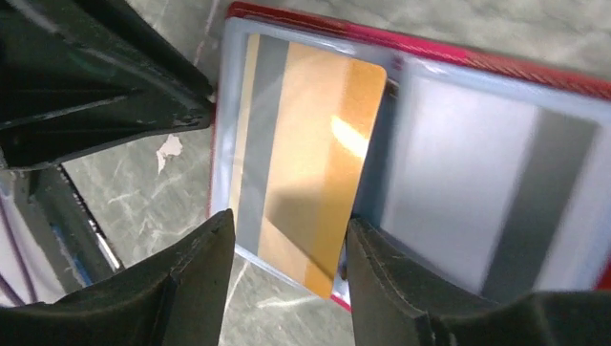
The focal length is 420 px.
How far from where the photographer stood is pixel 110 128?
0.547ft

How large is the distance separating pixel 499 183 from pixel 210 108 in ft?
0.390

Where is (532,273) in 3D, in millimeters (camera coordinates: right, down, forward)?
(61, 27, 111)

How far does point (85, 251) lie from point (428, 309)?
345mm

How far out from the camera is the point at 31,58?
13.3 centimetres

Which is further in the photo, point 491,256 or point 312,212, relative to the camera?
point 312,212

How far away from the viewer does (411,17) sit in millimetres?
125

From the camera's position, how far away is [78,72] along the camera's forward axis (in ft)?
0.467

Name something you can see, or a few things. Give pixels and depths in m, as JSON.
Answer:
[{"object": "pale grey card", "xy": [502, 191], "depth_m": 0.112}, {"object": "gold-brown credit card", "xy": [311, 163], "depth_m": 0.145}]

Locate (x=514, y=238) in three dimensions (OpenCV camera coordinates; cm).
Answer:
(5.7, 1.8, 11.3)

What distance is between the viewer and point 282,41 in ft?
0.460

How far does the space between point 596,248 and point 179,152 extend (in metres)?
0.187

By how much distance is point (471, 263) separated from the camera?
12.1 cm

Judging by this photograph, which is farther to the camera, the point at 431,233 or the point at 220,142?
the point at 220,142

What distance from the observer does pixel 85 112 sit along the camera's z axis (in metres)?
0.157

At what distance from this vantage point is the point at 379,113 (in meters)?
0.131

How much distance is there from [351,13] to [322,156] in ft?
0.160
